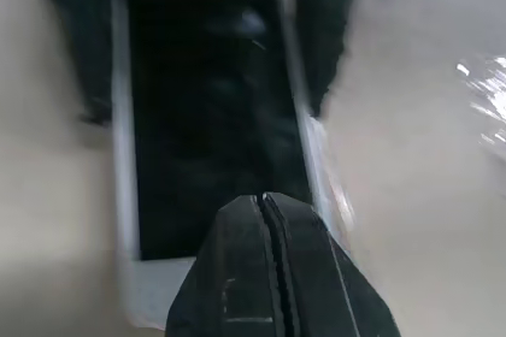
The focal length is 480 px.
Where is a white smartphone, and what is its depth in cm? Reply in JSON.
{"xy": [213, 129], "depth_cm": 12.9}
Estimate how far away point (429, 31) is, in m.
0.170
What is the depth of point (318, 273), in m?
0.067
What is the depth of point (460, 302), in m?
0.123
